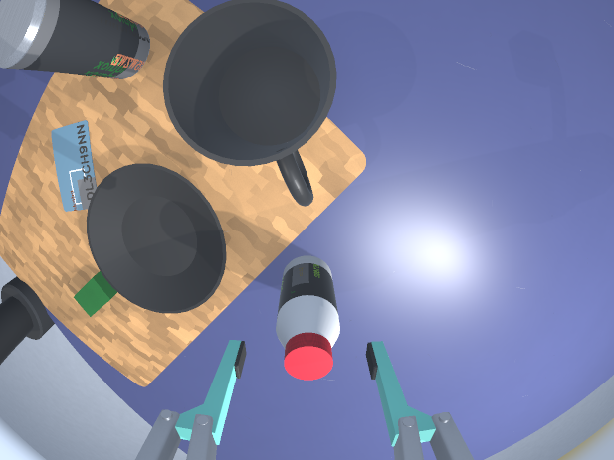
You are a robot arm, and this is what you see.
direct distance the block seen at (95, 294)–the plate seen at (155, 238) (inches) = 4
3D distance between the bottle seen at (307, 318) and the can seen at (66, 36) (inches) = 9
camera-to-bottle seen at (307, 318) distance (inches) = 7
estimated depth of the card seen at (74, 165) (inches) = 9
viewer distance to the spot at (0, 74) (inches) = 8
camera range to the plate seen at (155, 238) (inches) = 10
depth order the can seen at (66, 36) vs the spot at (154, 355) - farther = spot at (154, 355)
